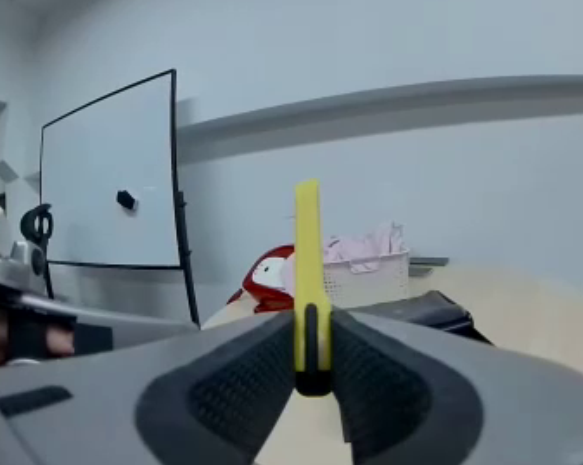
Question: Quick check: how far is the knife @ (308,277) from the spot at (85,185)? Use a full sentence.
Answer: distance from the knife @ (308,277) to the spot at (85,185) is roughly 161.4 cm

Question: Which of the two, the knife @ (308,277) or the spot at (85,185), is further from the camera? Use a full sentence.
Answer: Of the knife @ (308,277) and the spot at (85,185), the more remote from the camera is the spot at (85,185).

Question: Which has the larger depth value, the spot at (336,237) or the spot at (379,197)? Use a full sentence.
Answer: Between the spot at (336,237) and the spot at (379,197), the one lying at greater depth is the spot at (379,197).

